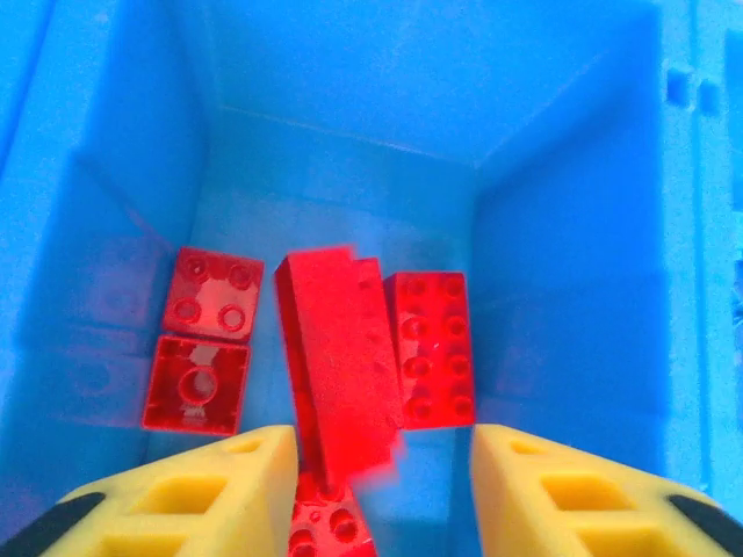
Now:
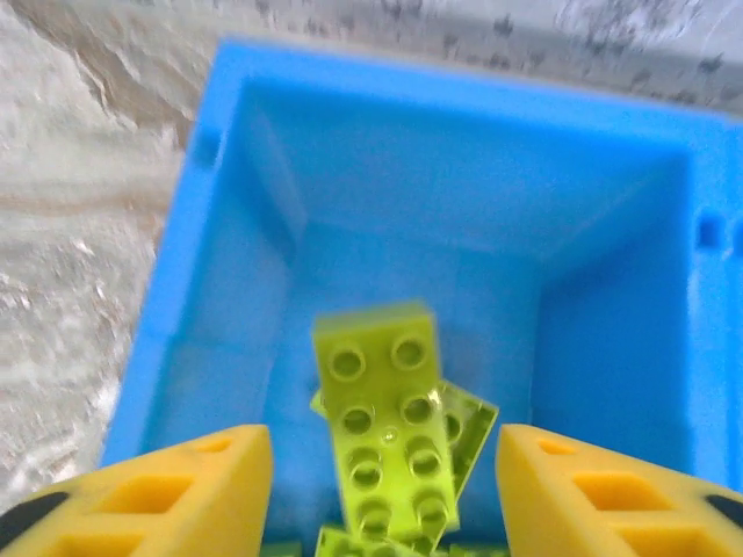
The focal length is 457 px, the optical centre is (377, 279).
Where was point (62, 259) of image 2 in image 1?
out of view
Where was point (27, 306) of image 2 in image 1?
out of view
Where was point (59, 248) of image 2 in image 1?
out of view
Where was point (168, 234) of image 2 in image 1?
out of view
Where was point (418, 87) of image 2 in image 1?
out of view
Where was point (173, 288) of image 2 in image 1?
out of view
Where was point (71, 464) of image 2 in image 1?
out of view
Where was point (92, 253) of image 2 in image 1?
out of view
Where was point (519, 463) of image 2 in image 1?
on the gripper
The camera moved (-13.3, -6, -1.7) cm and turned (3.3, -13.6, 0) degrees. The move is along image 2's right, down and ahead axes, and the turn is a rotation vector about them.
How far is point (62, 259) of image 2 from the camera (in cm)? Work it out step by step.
Match in image 1: out of view, so can't triangulate
Estimated depth ≈ 23.4 cm
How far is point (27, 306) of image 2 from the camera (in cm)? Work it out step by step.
Match in image 1: out of view, so can't triangulate
Estimated depth ≈ 22.8 cm
